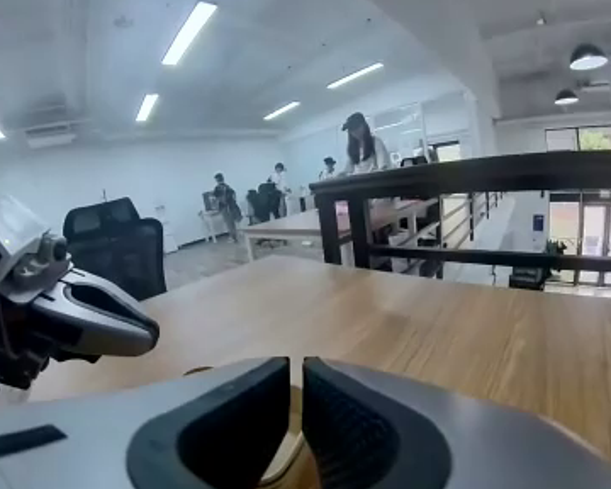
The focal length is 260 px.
please estimate depth for the spot at (87,255)
a) 3.1ft b) 1.9ft c) 8.4ft d) 5.1ft
=> a)
Which one's further back, the spot at (224,21) or the spot at (411,389)?
a) the spot at (224,21) b) the spot at (411,389)
=> a)
What is the depth value of the spot at (255,19)?
a) 24.6ft b) 15.0ft c) 9.1ft
=> c)
Depth estimate for the spot at (124,238), please.
a) 7.0ft b) 3.4ft
=> b)
Hey, which is nearer the camera, the spot at (287,111) or the spot at (80,162)?
a) the spot at (287,111) b) the spot at (80,162)
=> b)
Quick check: how far is the spot at (411,389) from the spot at (224,21)?
a) 9.1ft b) 13.6ft c) 6.1ft
=> b)
